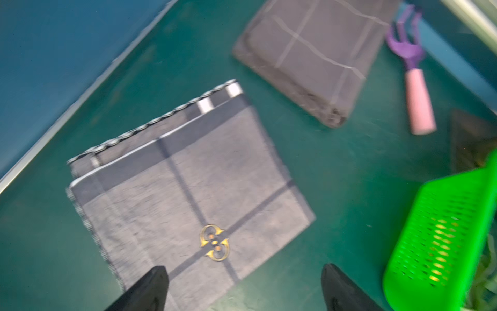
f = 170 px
Depth-wise, along the approach, the grey folded pillowcase at x=193, y=188 lies in front of the fingers by 10.6 cm.
According to the wrist camera, the darker grey folded cloth at x=312, y=59 sits relative to the claw's center line at 9.5 cm up.
Seen from the wrist camera, the grey folded pillowcase at x=193, y=188 is offset from the fingertips by 6.2 cm left.
From the fingertips, the distance to the basket at x=440, y=231 comes to 26.0 cm.
The lateral offset of the darker grey folded cloth at x=312, y=59 from the gripper fingertips is 9.4 cm right.
Depth-wise, along the approach, the darker grey folded cloth at x=312, y=59 lies in front of the fingers by 21.7 cm.
